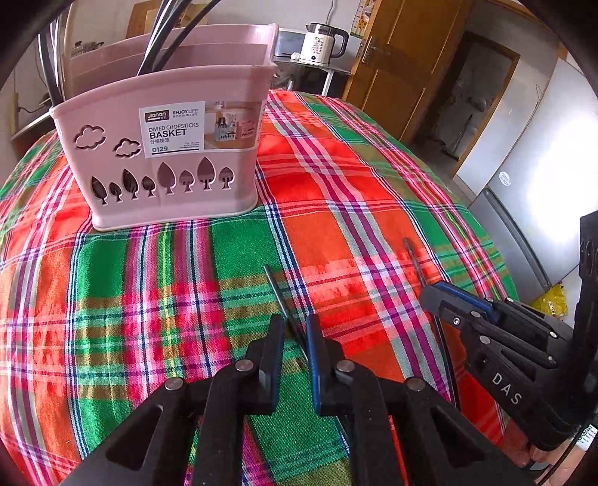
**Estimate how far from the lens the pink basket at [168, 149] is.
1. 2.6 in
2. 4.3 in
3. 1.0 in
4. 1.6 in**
2

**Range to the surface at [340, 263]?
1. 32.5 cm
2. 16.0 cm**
2

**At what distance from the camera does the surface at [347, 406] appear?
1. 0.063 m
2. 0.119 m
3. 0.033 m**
1

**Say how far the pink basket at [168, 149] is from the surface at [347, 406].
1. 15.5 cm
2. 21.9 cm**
1

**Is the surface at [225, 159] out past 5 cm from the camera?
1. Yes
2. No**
1

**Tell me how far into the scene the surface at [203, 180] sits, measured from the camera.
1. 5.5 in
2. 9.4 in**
1

